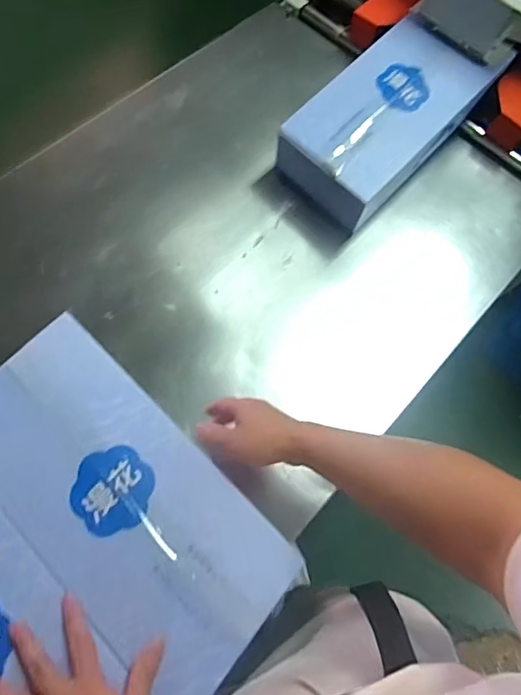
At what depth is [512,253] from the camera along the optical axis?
911 mm

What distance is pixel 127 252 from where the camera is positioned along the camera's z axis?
2.737 feet

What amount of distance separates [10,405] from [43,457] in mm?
74

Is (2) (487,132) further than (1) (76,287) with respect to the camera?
Yes

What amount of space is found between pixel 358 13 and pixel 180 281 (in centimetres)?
60.9

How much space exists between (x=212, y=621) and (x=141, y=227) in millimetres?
541

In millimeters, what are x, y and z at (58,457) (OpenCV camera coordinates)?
(-227, 116, 632)

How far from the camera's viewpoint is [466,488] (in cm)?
45.0

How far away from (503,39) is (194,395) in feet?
2.554

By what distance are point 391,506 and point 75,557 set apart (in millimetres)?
330

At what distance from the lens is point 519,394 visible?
1547mm

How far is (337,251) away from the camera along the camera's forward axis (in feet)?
2.877

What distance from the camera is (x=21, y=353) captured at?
0.670 m

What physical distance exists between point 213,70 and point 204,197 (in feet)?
0.893

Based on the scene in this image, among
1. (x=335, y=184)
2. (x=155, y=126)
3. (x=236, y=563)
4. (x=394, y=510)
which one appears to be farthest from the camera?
(x=155, y=126)

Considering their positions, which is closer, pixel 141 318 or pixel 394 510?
pixel 394 510

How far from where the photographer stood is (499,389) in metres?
1.566

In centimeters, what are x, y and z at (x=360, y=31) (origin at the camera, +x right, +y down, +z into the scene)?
(19.3, -60.1, 91.7)

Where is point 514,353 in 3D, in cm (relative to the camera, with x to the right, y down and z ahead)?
(67.6, 0.3, 146.4)

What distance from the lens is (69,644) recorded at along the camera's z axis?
576mm

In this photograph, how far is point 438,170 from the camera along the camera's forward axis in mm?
939

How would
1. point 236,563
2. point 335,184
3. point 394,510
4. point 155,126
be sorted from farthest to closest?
point 155,126 > point 335,184 > point 236,563 > point 394,510

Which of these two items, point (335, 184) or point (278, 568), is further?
point (335, 184)
